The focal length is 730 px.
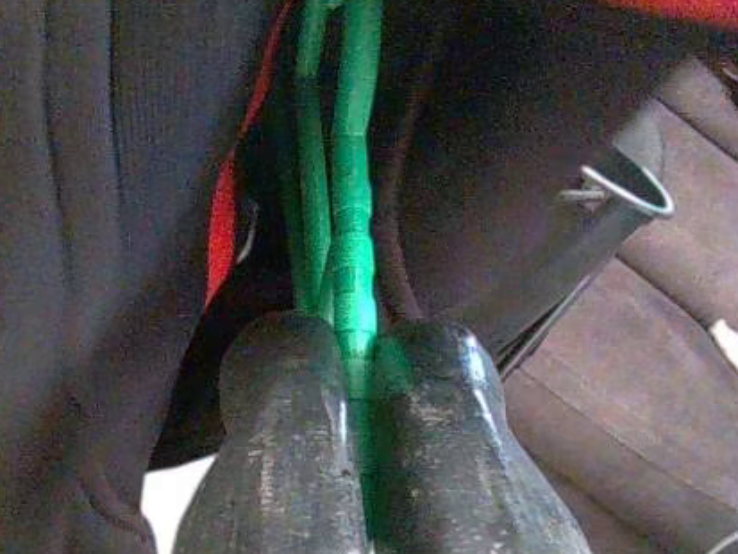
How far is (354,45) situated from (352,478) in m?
0.065

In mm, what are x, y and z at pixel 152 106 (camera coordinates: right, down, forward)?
(-27, -21, 90)

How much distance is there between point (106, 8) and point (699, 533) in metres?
1.100

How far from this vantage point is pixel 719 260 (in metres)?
1.178

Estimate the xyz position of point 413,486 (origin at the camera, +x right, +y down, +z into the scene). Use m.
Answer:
(0.004, 0.018, 0.063)

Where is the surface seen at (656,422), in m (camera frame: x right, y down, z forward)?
(0.391, 0.201, 1.019)

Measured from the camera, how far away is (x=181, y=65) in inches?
3.50

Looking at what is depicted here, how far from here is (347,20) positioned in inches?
4.10

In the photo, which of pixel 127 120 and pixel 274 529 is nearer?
pixel 274 529

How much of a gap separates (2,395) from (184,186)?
38mm

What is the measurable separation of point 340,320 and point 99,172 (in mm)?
36

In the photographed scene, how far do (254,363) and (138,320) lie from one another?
39 mm

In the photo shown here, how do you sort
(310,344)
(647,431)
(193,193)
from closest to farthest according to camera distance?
(310,344) → (193,193) → (647,431)

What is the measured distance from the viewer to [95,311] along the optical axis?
9.0cm

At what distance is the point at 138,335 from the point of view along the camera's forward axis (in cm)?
10.8

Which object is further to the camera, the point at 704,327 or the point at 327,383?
the point at 704,327

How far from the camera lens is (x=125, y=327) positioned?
103mm

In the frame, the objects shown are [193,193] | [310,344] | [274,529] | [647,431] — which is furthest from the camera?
[647,431]

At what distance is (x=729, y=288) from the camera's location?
3.838ft

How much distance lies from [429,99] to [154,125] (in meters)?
0.051

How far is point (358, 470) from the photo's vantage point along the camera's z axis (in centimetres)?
6.5

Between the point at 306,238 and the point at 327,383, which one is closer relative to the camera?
the point at 327,383

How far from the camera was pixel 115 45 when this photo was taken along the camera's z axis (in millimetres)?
85
